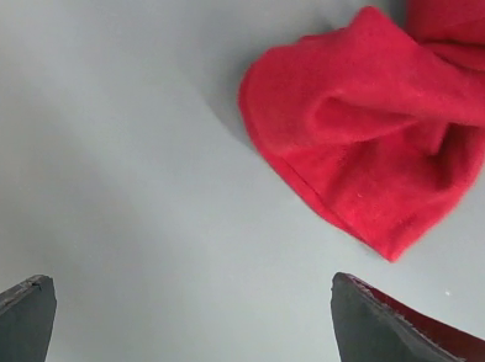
<question>Measure the sideways offset of the red cloth near (379, 126) from the jaws.</question>
<answer>8.2 cm to the right</answer>
<question>Estimate the camera's range to the red cloth near (379, 126).</question>
<answer>around 20.9 cm</answer>
